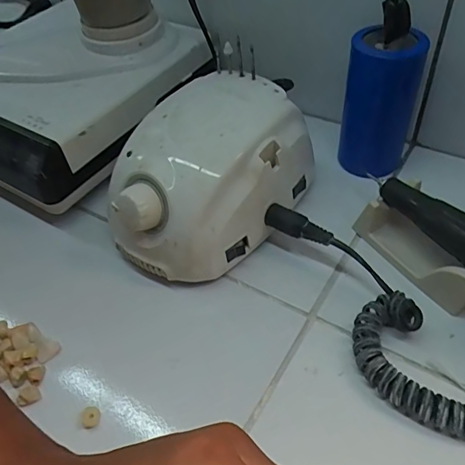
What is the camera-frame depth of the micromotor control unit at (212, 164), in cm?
30.9
